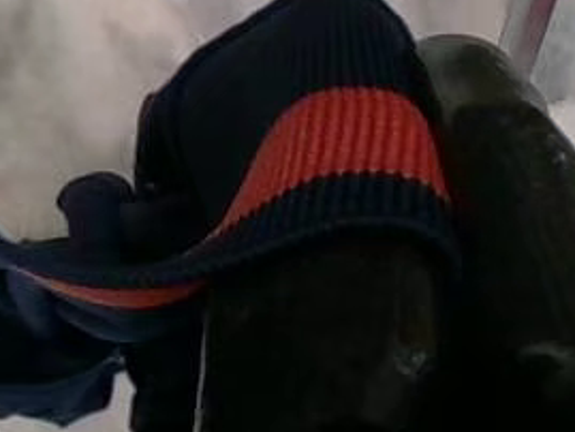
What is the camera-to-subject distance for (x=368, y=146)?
0.207 ft

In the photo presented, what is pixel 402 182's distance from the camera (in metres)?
0.06

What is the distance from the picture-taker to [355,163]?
0.06 metres

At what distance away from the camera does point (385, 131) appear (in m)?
0.07
